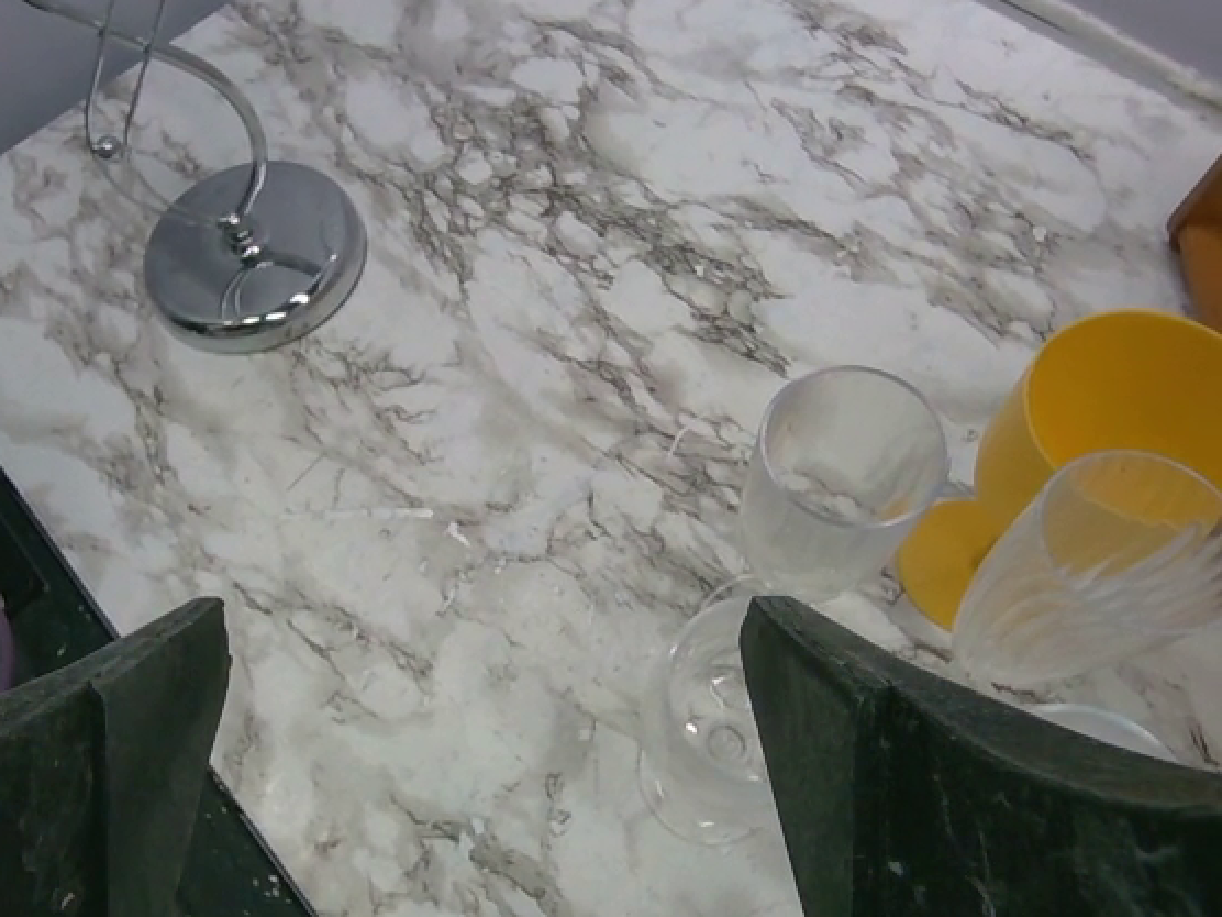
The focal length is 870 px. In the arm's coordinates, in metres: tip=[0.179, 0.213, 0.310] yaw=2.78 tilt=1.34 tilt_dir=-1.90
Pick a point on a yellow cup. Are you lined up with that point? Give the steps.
Yellow cup: at (1124, 379)
Spot straight below the gripper: (574, 814)
Offset right in the image ≈ 0.214 m
Offset up in the image ≈ 0.128 m
Image right, in the arm's axes = (cos(yaw), sin(yaw)) = (cos(2.78), sin(2.78)) = (-0.935, 0.354)
Image up, in the arm's axes = (-sin(yaw), cos(yaw)) = (-0.354, -0.935)
Move = offset right × image right + offset up × image up = 0.214 × (-0.935, 0.354) + 0.128 × (-0.354, -0.935) = (-0.245, -0.044) m
New position = tip + move = (0.179, 0.213) + (-0.245, -0.044) = (-0.066, 0.169) m
Distance to move = √((-0.245)² + (-0.044)²) = 0.249 m
Lined up (within 0.02 m)? 0.249 ≥ 0.02, so no
